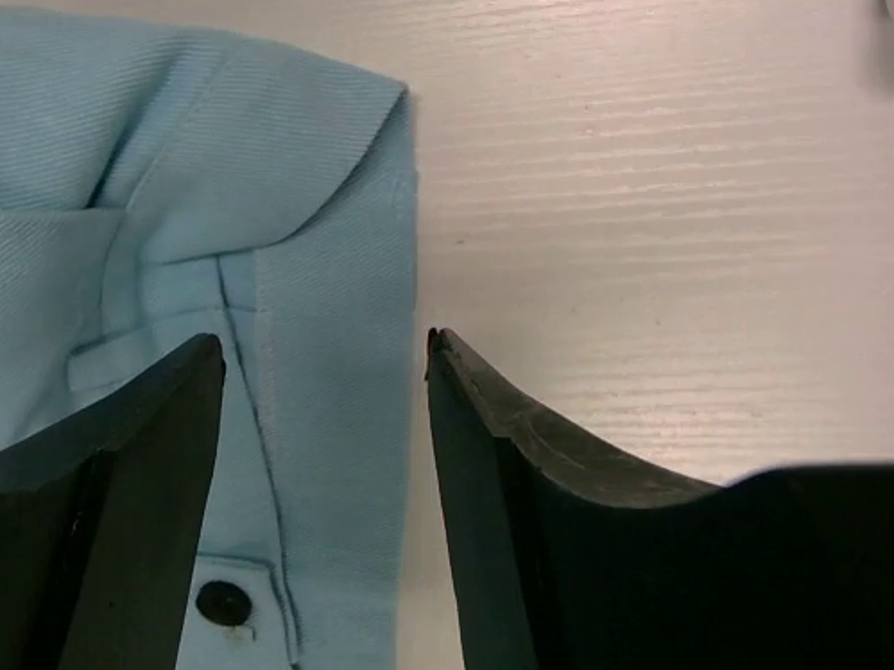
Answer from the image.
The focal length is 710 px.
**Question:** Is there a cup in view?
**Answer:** No, no cup in view.

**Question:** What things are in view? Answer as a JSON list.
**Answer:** ["light blue garment", "dark button", "pale table surface", "black gripper fingers"]

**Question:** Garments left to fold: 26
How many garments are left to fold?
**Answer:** 26 garments

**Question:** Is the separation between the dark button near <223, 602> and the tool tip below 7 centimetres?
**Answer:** Nope.

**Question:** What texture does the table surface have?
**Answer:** It has fine, wavy lines like wood grain.

